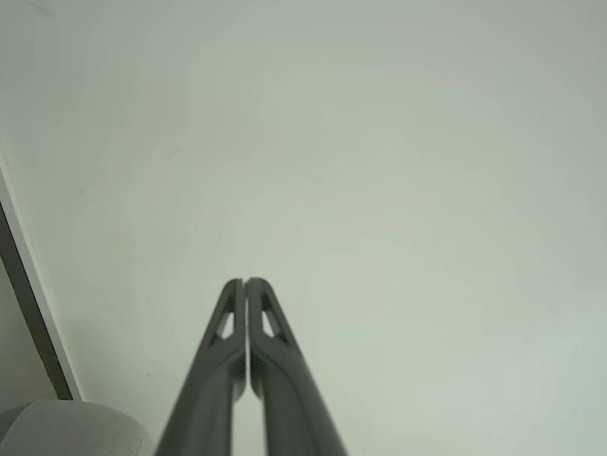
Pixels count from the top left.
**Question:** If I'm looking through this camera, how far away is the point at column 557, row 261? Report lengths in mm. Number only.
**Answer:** 794

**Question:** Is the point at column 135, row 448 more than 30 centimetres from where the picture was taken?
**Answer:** Yes

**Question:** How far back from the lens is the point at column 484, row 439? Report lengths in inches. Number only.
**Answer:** 41.7

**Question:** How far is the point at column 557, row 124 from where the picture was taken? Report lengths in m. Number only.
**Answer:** 0.667

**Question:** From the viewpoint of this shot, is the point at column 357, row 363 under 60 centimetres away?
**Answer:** No

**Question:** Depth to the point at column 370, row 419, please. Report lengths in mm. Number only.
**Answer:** 977

